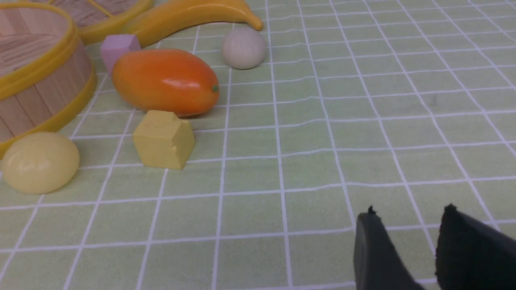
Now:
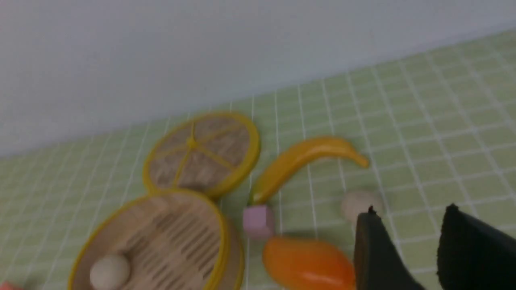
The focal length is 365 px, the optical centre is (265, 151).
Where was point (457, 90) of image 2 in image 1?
out of view
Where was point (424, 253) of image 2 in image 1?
[299, 87]
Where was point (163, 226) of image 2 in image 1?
[2, 47]
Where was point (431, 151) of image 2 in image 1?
[327, 23]
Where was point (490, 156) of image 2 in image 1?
[382, 28]
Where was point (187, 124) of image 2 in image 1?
out of view
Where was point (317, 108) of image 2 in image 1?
out of view
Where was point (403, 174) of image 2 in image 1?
[295, 36]
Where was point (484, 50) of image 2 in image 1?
out of view
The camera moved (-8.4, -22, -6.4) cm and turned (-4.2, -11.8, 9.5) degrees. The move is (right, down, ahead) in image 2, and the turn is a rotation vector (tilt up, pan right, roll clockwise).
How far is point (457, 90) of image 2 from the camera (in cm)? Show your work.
Same point in image 1: out of view, so can't triangulate
Depth by eye ≈ 56.0 cm
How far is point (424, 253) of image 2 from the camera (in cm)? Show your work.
Same point in image 1: (299, 87)
Lens distortion: small
Without the rotation = (299, 87) rotated by (4.2, 11.8, -9.5) degrees = (364, 44)
Disparity in y = 44 − 253 = -209 px
Pixels from centre = 44 − 151 = -107 px
Depth = (focal length × move down − pixels from centre × move ahead) / disparity = (365 × (-22) − (-107) × (-6.4)) / (-209) = (-8030 − 684.8) / (-209) = -8714.8 / (-209) = 41.7 cm
